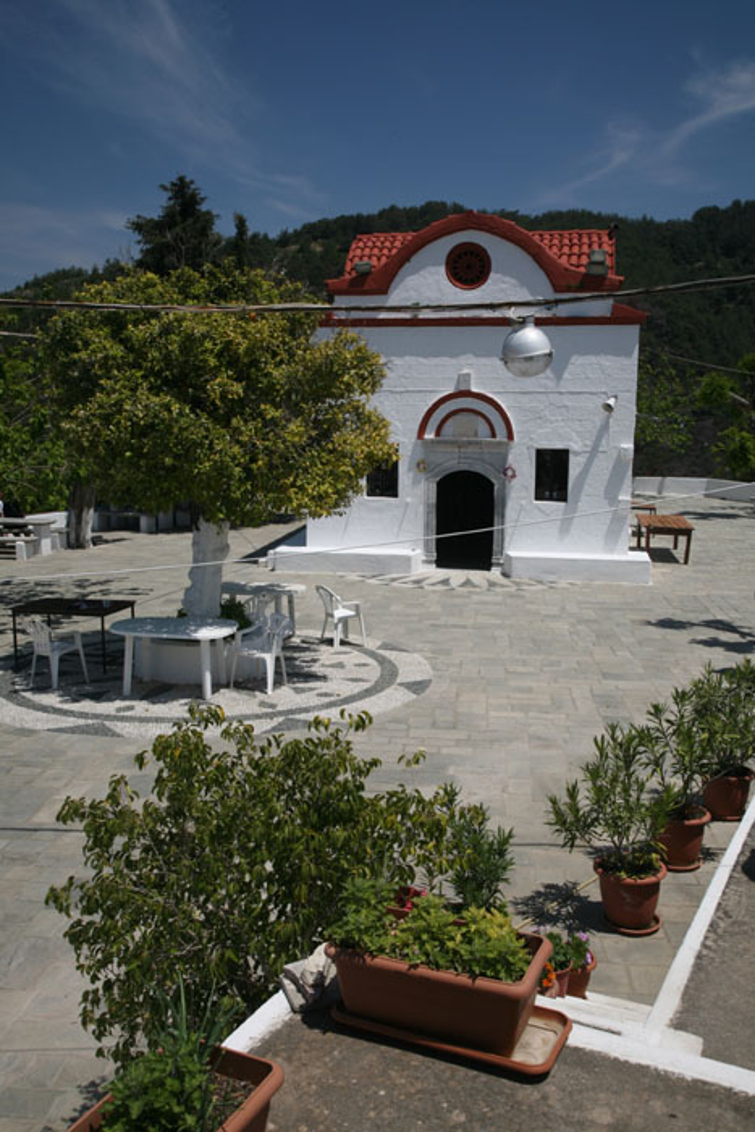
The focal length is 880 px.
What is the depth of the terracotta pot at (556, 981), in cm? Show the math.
Edges: (552, 967), (552, 998)
Physical size ≈ 14.4 cm
Size in the image = 998 - 967 = 31 px
Distance from the camera = focal length · physical size / size in the image = 880 · 14.4 / 31 = 408.8 cm
